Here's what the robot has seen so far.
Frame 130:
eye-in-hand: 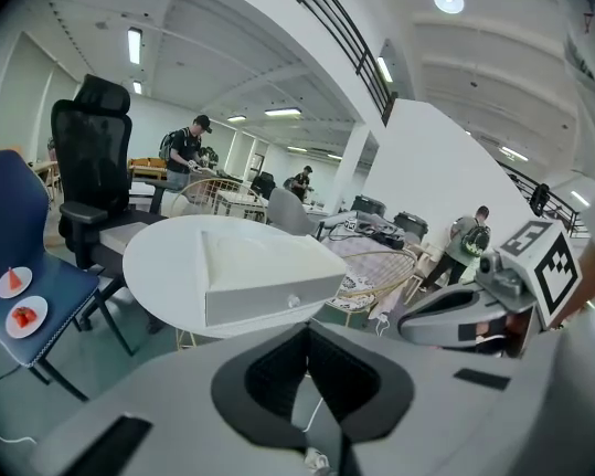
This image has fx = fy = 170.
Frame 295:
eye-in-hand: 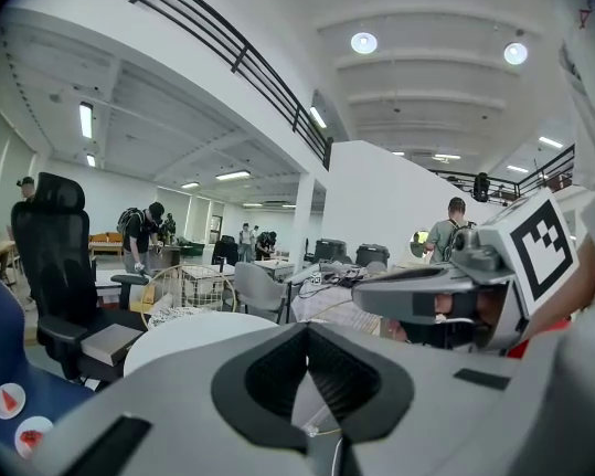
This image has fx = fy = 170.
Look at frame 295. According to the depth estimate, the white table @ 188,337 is 0.4 m from the camera.
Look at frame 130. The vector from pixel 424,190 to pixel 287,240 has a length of 3.6 m.
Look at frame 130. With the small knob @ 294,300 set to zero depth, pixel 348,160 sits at 2.6 m.
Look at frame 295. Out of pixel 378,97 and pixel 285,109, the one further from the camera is pixel 378,97.
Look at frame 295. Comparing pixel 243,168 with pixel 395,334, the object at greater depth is pixel 243,168.
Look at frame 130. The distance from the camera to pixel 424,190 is 2.8 m.
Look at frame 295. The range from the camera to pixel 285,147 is 2.5 m.
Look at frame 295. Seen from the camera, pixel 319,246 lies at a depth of 3.2 m.
